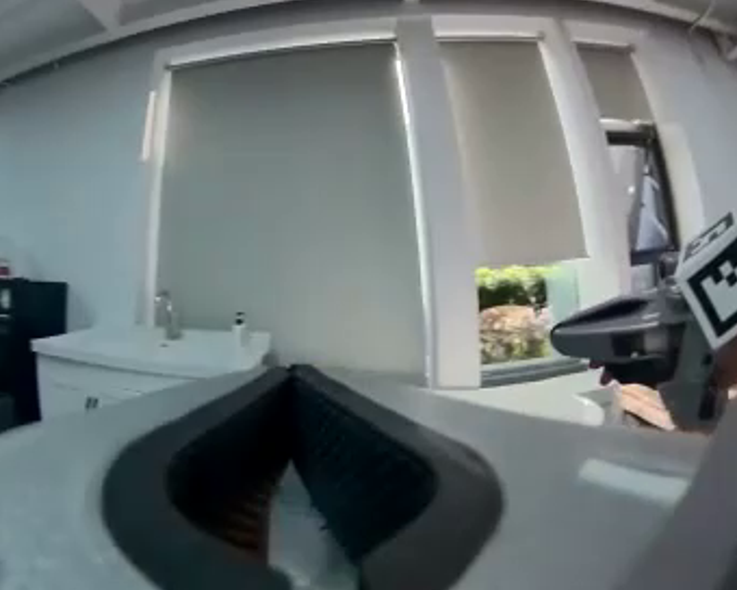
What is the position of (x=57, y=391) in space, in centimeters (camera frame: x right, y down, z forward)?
(-128.1, 51.3, 104.7)

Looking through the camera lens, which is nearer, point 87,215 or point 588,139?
point 87,215

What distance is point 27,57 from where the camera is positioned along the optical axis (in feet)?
3.715

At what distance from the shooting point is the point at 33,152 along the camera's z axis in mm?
1406

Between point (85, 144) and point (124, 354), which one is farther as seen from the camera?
point (85, 144)

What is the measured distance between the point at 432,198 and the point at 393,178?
0.251 m

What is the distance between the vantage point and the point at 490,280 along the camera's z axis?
198.7cm

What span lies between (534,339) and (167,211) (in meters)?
2.336

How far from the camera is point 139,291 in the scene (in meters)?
1.540

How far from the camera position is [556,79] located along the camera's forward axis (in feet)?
5.578

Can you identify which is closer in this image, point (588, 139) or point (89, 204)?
point (89, 204)

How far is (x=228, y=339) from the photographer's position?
158.1 cm

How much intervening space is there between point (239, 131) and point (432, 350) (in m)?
1.628

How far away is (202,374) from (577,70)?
8.150 ft

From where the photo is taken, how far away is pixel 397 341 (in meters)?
1.769

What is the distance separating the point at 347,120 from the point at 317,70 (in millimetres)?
391

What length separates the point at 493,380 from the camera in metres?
1.992

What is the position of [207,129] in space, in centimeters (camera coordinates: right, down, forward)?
(-94.5, -97.0, 160.8)

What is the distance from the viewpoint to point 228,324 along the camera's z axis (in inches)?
67.45

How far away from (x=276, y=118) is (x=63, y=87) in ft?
5.621

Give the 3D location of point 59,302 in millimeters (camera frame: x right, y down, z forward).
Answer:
(-1784, 158, 1437)
